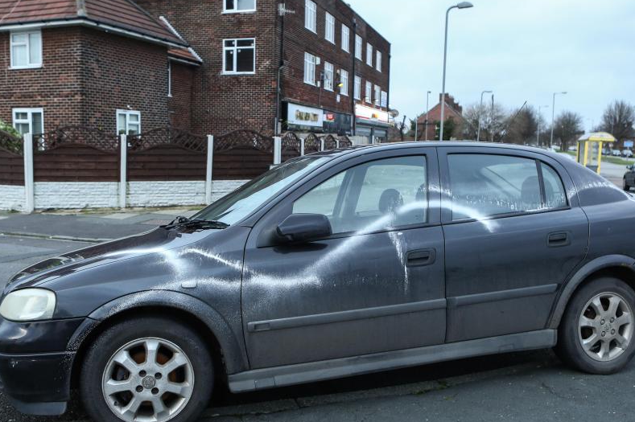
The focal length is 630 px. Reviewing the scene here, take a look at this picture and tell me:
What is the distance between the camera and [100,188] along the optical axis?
15725mm

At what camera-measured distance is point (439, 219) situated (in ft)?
13.1

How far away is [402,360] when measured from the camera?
151 inches

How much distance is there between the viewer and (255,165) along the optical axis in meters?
17.8

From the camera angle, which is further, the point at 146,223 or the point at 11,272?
the point at 146,223

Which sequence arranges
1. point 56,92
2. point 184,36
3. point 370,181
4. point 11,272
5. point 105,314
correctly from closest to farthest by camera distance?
point 105,314 → point 370,181 → point 11,272 → point 56,92 → point 184,36

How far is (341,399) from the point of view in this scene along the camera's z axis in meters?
4.03

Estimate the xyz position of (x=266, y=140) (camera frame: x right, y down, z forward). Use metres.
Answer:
(-1.45, -2.03, 18.09)

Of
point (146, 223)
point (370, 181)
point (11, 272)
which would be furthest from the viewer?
point (146, 223)

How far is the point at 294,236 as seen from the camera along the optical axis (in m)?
3.54

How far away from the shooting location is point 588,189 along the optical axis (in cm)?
448

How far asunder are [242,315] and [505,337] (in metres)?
1.77

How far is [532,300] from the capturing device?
413cm

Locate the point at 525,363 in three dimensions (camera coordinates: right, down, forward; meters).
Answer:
(1.55, 1.14, 4.69)

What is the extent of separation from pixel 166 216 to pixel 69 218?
84.7 inches

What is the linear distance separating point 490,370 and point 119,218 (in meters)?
11.5

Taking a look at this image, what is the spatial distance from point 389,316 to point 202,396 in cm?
117

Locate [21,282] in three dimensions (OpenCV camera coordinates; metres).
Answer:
(-1.67, 0.40, 3.54)

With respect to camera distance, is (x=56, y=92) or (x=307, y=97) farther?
(x=307, y=97)

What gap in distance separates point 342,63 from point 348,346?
3582 centimetres

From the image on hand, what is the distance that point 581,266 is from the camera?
4242mm

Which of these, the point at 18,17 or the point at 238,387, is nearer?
the point at 238,387

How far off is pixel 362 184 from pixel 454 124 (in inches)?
2783
